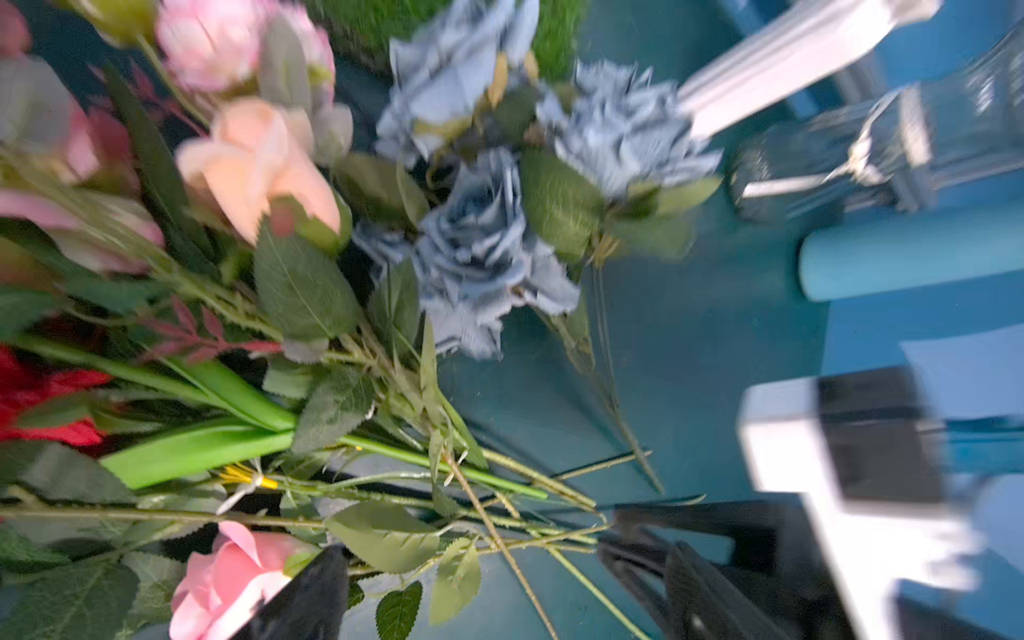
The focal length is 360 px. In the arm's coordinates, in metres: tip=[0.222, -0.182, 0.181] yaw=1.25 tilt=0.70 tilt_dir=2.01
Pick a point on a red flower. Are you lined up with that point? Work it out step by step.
Red flower: pixel (80, 434)
Going straight down, the gripper lands at: (386, 440)
Gap right in the picture ~ -0.117 m
Gap up in the picture ~ 0.020 m
Picture right, in the arm's axes = (cos(yaw), sin(yaw)) = (cos(1.25), sin(1.25)) = (0.315, 0.949)
Picture up, in the arm's axes = (-sin(yaw), cos(yaw)) = (-0.949, 0.315)
Move = gap right * picture right + gap up * picture up = -0.117 * (0.315, 0.949) + 0.020 * (-0.949, 0.315) = (-0.056, -0.105) m
Goal = tip + move = (0.222, -0.182) + (-0.056, -0.105) = (0.166, -0.287) m
Length of the move = sqrt((-0.056)**2 + (-0.105)**2) = 0.119 m
Lined up (within 0.02 m)? 0.119 >= 0.02, so no
